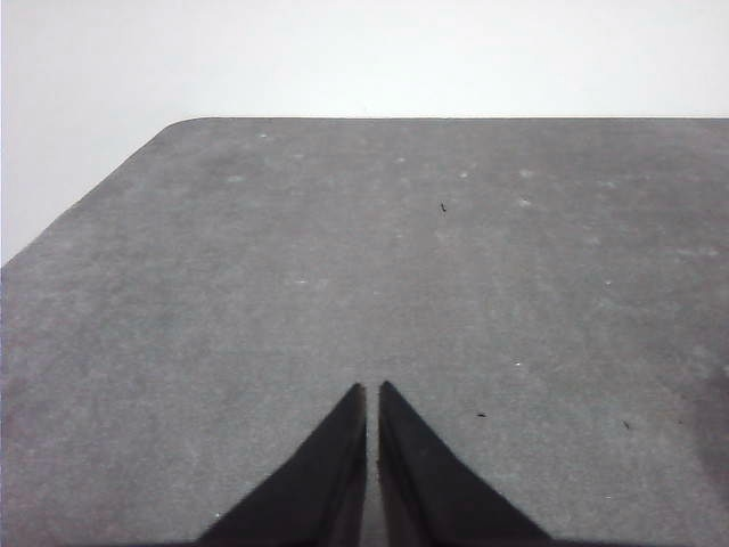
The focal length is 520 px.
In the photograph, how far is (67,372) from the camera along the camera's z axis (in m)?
0.299

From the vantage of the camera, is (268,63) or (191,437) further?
(268,63)

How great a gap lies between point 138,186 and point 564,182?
1.398ft

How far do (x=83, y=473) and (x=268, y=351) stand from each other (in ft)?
0.362

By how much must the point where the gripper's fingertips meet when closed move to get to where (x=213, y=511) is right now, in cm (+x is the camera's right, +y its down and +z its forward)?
(-7.0, 7.4, 10.3)

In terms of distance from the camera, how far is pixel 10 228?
0.793 meters

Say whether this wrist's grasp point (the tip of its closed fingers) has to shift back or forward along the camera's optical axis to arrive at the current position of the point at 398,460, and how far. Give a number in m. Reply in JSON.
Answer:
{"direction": "back", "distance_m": 0.035}

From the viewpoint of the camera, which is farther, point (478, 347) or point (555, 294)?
point (555, 294)

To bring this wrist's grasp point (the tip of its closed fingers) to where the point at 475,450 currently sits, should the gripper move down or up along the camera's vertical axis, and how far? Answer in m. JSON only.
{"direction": "down", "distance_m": 0.056}

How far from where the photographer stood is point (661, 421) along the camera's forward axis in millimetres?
266

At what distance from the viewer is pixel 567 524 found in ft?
0.721

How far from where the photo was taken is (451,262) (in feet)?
1.300

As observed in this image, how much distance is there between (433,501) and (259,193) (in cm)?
46.2

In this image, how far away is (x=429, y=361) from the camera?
304 millimetres

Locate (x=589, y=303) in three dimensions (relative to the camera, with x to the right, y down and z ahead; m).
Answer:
(0.146, 0.020, 0.351)

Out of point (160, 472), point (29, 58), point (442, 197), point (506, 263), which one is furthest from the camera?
point (29, 58)

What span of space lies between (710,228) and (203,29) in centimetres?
60.1

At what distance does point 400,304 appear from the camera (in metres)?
0.351

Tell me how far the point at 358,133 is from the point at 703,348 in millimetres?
461

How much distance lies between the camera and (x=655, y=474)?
240 millimetres

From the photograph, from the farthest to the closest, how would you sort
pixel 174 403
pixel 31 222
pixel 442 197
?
pixel 31 222, pixel 442 197, pixel 174 403

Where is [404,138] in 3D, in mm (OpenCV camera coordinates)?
(39, -168, 639)

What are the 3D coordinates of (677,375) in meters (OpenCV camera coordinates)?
(0.172, 0.057, 0.294)

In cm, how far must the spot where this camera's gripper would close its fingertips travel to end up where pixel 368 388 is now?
16.7

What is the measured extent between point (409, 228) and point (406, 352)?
0.520ft

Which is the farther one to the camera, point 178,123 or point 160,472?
point 178,123

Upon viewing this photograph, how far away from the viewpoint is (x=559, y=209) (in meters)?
0.471
